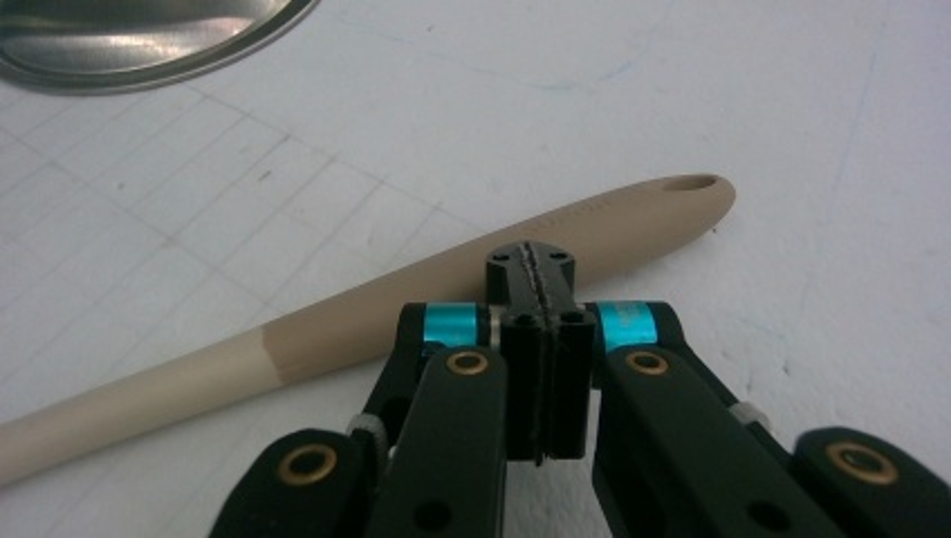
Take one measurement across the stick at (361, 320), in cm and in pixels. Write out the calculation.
True size ~ 1.5 cm
Edges: (350, 289), (374, 356)
Size in the image = sqrt((374 - 350)**2 + (356 - 289)**2) = 71 px
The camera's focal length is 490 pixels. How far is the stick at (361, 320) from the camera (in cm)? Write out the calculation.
Depth = focal length * true size / size in the image = 490 * 1.5 / 71 = 10.4 cm
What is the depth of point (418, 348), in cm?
7.3
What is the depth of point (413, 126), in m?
0.16
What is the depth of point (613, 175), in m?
0.14
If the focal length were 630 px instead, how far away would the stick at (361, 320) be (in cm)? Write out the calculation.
Depth = focal length * true size / size in the image = 630 * 1.5 / 71 = 13.3 cm
